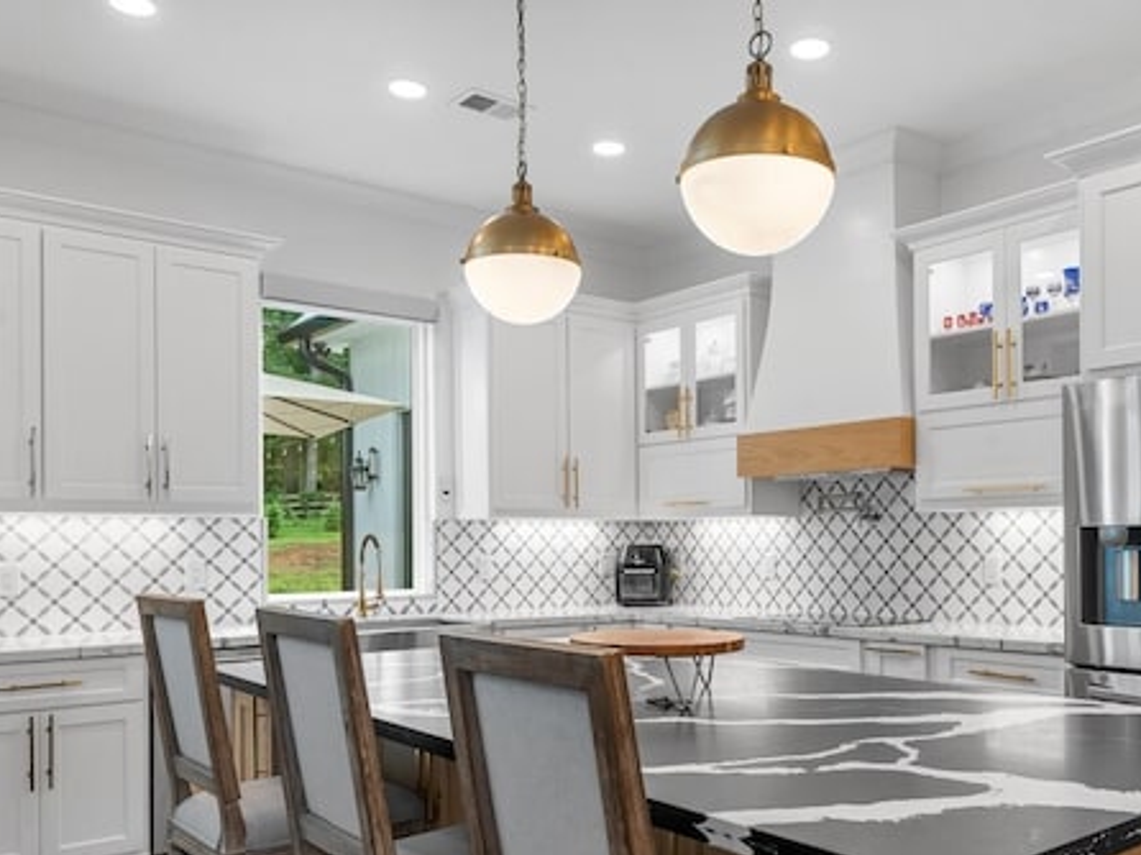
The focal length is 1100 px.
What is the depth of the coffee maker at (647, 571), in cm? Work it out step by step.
Opposite edges: (641, 542), (641, 607)
True size ≈ 34.0 cm
Apparent size = 607 − 542 = 65 px
Depth = focal length × true size / apparent size = 1100 × 34.0 / 65 = 575.4 cm
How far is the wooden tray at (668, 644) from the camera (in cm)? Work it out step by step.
Opposite edges: (570, 641), (745, 641)
True size ≈ 35.1 cm
Apparent size = 745 − 570 = 175 px
Depth = focal length × true size / apparent size = 1100 × 35.1 / 175 = 220.6 cm
